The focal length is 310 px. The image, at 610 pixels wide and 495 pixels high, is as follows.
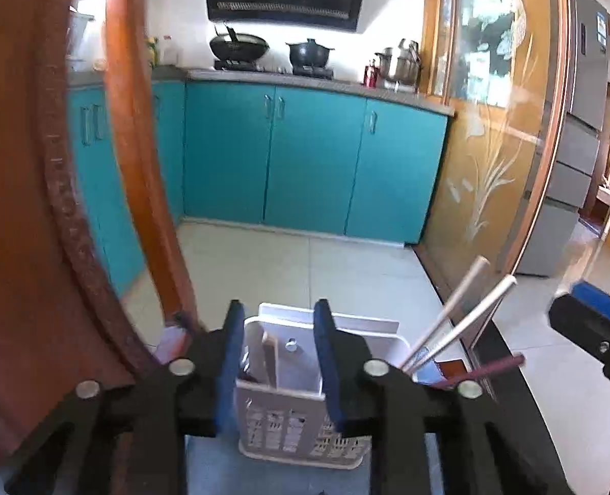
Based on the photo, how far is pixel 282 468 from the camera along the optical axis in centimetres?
27.2

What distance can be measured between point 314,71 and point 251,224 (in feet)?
2.817

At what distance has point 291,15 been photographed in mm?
1392

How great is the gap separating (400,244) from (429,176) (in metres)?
0.398

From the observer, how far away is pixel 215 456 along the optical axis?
10.40 inches

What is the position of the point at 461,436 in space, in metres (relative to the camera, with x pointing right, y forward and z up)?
(0.038, 0.057, -0.044)

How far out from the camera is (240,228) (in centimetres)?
158.5

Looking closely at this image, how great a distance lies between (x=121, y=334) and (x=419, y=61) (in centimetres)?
188.5

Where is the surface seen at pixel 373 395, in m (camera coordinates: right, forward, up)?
(0.018, 0.073, -0.038)

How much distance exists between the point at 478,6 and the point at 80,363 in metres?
1.665

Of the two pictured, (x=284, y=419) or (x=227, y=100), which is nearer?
(x=284, y=419)

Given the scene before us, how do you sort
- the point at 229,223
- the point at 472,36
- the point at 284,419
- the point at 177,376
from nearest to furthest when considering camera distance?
the point at 177,376 < the point at 284,419 < the point at 472,36 < the point at 229,223

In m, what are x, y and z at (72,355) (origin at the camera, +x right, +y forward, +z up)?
(-0.123, 0.127, -0.061)

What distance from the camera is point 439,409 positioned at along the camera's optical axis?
0.067m

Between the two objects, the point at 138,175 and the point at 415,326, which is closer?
the point at 138,175

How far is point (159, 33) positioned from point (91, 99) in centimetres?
127.6

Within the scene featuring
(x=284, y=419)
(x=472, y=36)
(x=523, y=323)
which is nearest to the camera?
(x=284, y=419)

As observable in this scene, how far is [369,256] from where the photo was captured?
5.051 ft

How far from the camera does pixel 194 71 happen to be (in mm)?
1197

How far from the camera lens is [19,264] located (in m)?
0.096

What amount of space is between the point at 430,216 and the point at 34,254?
162.7cm

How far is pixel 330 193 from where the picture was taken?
4.918 ft

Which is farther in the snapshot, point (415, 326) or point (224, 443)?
point (415, 326)
